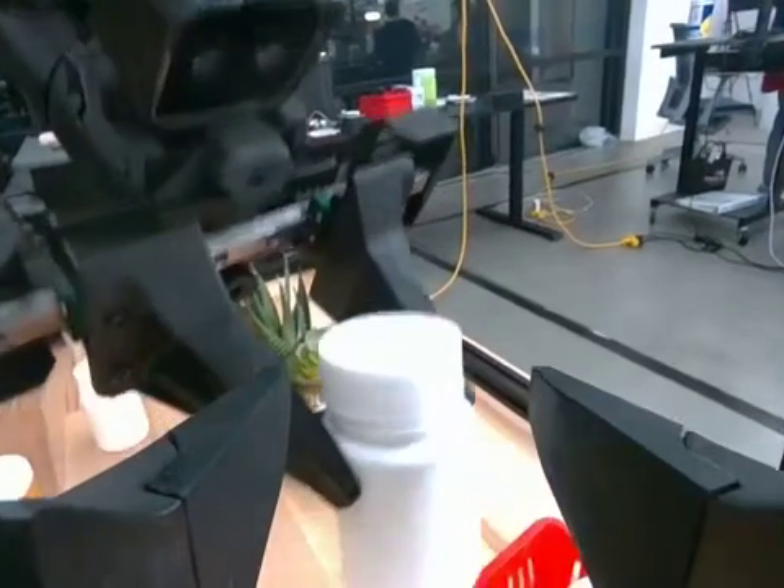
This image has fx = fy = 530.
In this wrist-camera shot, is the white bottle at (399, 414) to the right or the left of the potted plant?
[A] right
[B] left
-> A
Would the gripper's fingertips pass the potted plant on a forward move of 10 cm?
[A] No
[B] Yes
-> A
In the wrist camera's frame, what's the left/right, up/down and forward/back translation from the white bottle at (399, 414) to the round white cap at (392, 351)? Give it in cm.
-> left by 0.1 cm, then up by 1.3 cm, then forward by 0.6 cm
